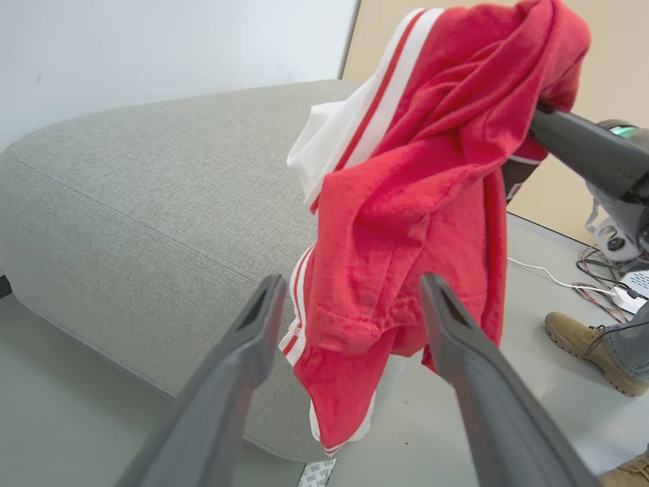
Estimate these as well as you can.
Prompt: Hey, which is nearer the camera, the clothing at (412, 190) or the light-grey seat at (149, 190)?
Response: clothing

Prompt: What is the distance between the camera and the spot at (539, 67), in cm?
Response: 10.3

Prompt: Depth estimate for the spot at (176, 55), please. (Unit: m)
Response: 0.666

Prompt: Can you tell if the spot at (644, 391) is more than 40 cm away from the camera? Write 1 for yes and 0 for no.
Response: 1

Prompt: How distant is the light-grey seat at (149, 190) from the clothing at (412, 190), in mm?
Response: 315

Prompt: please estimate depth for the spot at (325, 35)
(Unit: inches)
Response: 45.3

